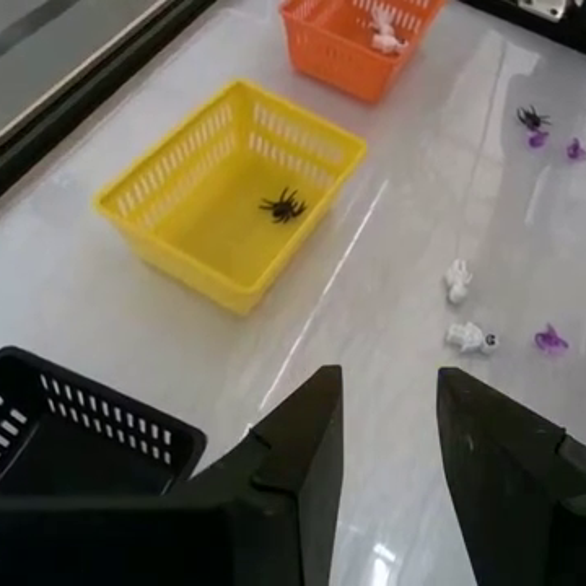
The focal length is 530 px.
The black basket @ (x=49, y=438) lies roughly 0.25 metres from the fingertips.
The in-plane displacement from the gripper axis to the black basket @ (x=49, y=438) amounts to 0.17 metres left and 0.11 metres down.
